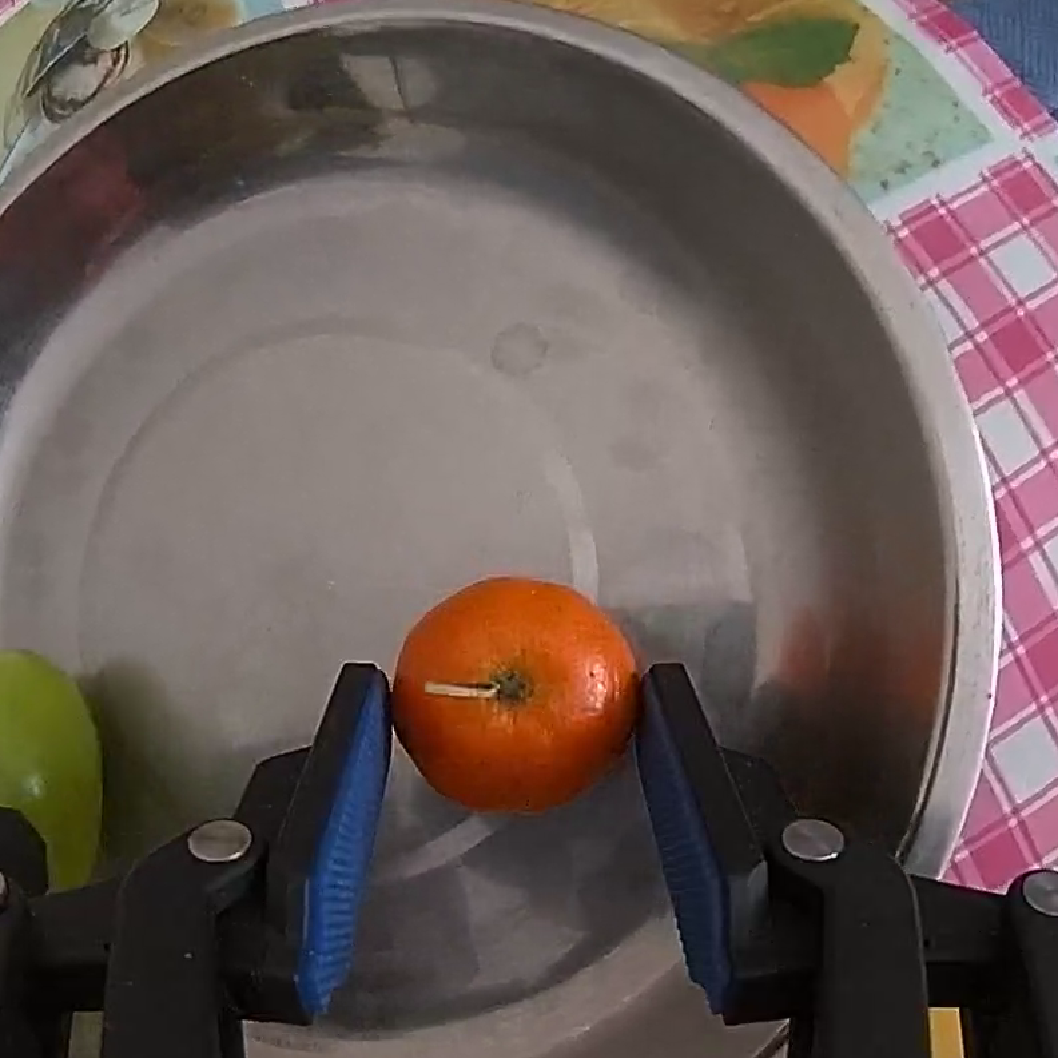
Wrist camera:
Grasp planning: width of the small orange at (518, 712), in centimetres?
3.5 centimetres or so.
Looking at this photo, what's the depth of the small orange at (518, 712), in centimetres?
Looks like 11.1 centimetres.
